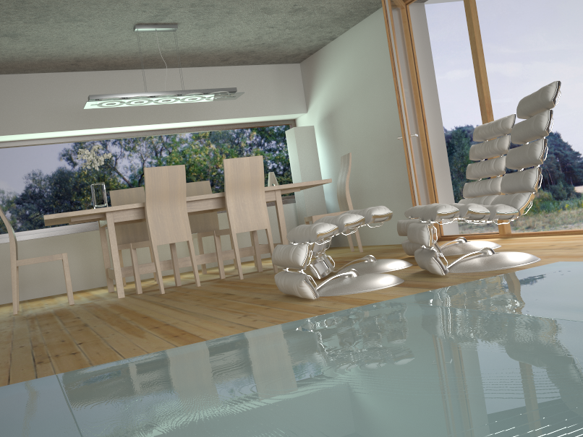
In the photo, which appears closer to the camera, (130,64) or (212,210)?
(212,210)

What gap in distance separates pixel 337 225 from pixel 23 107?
495 centimetres

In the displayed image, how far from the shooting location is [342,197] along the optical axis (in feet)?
21.6

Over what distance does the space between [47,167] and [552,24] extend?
5.59m

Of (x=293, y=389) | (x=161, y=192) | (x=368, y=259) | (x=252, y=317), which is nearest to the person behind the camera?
(x=293, y=389)

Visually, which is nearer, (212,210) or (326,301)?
(326,301)

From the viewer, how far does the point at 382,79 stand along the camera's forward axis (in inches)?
264

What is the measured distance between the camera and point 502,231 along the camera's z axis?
5.56 meters

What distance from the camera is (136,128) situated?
7660mm

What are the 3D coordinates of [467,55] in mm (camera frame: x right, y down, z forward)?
(5517, -5120, 19922)

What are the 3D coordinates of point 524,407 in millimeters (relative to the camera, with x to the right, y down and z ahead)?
(463, 375, 1269)

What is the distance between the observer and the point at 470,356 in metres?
1.72

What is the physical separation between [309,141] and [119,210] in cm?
319

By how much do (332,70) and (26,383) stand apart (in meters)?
6.00

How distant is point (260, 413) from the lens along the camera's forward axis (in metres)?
1.50

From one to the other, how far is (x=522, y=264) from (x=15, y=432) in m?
2.69

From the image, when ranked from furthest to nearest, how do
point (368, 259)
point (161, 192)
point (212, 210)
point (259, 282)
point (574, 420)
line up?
point (212, 210) → point (161, 192) → point (259, 282) → point (368, 259) → point (574, 420)

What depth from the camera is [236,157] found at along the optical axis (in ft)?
27.7

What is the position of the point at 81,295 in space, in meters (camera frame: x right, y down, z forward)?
(-2.06, 0.76, 6.32)

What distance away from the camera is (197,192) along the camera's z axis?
23.8 feet

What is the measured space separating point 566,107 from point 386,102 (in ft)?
7.28

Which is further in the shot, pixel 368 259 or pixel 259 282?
pixel 259 282

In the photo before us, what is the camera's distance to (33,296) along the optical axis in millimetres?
6964
